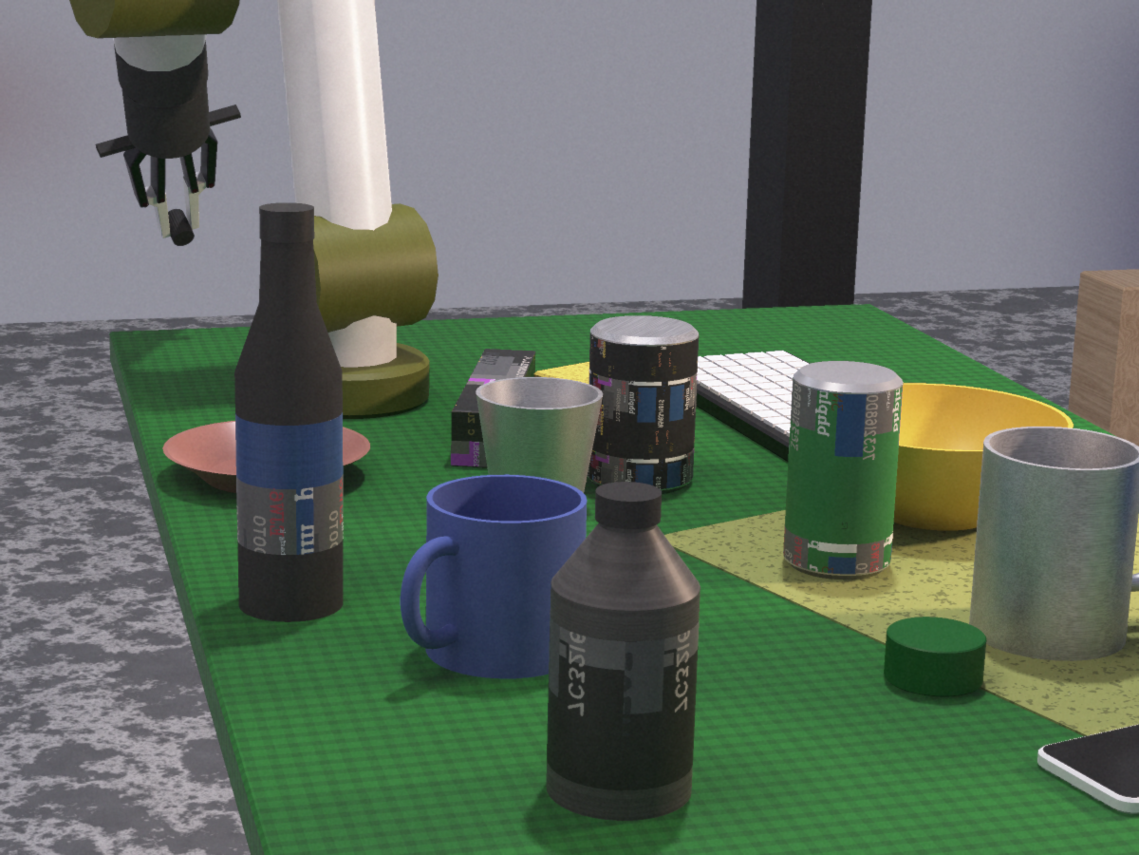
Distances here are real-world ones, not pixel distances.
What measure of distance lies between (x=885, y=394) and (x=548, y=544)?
258 millimetres

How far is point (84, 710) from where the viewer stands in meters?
3.197

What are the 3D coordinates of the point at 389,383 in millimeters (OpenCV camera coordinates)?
(-136, -33, 1629)

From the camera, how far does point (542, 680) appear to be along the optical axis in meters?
1.139

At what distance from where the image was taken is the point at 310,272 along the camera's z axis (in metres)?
1.183

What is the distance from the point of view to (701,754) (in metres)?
1.053

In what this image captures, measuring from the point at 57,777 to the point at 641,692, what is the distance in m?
2.169

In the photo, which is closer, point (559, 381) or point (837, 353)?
point (559, 381)

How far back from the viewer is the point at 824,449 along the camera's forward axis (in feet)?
4.196

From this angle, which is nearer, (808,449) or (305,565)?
(305,565)

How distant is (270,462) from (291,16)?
53.0 cm

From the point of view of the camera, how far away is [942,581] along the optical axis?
130.2 centimetres

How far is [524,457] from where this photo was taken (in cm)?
138.5

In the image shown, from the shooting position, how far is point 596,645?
3.151 feet

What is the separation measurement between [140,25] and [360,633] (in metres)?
0.624

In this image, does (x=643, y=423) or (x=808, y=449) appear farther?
(x=643, y=423)

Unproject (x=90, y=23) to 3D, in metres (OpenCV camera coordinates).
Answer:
(-0.363, -0.306, 1.627)
